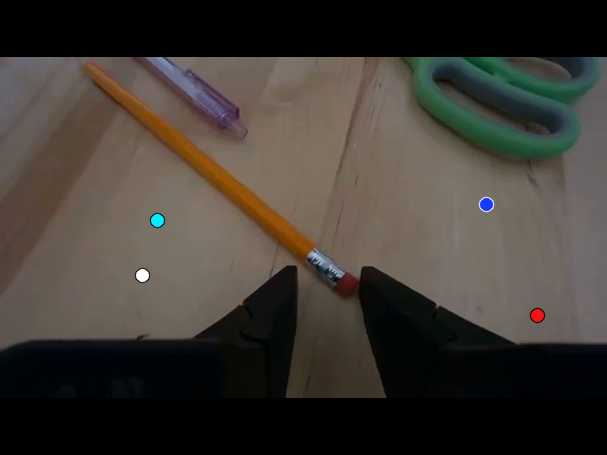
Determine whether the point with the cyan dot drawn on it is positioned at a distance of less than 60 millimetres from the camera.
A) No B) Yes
A
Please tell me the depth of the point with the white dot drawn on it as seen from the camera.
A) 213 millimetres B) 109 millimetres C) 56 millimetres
B
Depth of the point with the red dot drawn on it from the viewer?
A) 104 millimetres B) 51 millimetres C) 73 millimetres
A
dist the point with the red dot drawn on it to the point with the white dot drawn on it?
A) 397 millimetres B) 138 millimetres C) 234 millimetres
B
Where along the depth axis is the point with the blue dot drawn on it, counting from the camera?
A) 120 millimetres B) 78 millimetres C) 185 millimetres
A
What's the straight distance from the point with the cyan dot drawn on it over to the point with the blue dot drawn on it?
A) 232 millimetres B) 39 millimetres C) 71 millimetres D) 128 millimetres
D
